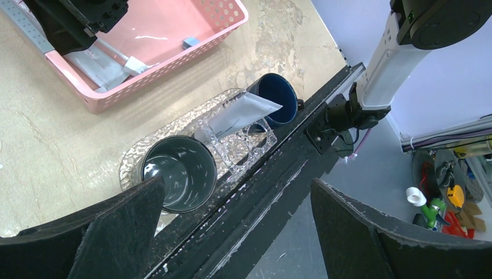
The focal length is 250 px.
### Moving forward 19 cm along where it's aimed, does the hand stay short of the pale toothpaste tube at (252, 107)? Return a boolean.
False

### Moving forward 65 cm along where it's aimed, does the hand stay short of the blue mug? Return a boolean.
False

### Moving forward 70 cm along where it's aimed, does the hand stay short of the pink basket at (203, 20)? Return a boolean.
False

